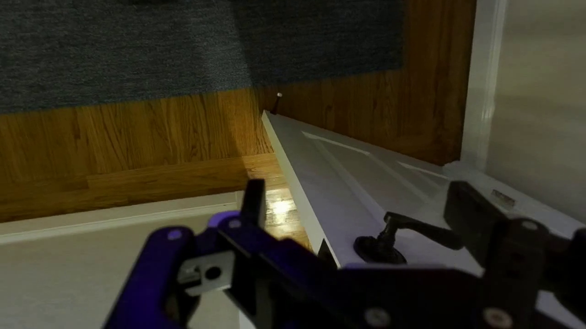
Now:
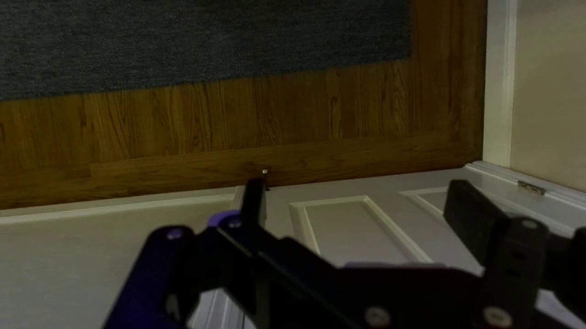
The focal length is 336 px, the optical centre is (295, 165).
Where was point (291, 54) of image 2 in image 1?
[288, 65]
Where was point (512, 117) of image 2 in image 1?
[490, 126]
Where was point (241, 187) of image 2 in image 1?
[241, 192]
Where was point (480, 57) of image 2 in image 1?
[465, 66]
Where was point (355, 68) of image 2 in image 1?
[349, 78]
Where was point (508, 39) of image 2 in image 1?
[492, 54]
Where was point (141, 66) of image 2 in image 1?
[136, 78]
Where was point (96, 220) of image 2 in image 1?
[104, 237]
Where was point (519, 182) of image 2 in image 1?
[493, 190]
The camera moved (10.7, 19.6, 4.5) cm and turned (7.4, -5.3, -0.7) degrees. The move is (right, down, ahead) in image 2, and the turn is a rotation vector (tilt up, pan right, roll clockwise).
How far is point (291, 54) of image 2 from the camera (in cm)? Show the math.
In image 1: (288, 65)
Lens distortion: small
Without the rotation = (288, 65) rotated by (-7.4, 5.3, 0.7) degrees = (320, 111)
Parallax in y = 111 - 54 = 57 px
Pixels from centre = 111 - 165 = -54 px
Depth = (focal length * move down - pixels from centre * move ahead) / parallax = (336 * 19.6 - (-54) * 4.5) / 57 = (6585.6 - (-243)) / 57 = 6828.6 / 57 = 119.8 cm
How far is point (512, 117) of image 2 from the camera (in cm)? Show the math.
In image 1: (490, 126)
Lens distortion: small
Without the rotation = (490, 126) rotated by (-7.4, 5.3, 0.7) degrees = (533, 171)
Parallax in y = 171 - 117 = 54 px
Pixels from centre = 171 - 165 = 6 px
Depth = (focal length * move down - pixels from centre * move ahead) / parallax = (336 * 19.6 - 6 * 4.5) / 54 = (6585.6 - 27) / 54 = 6558.6 / 54 = 121.5 cm
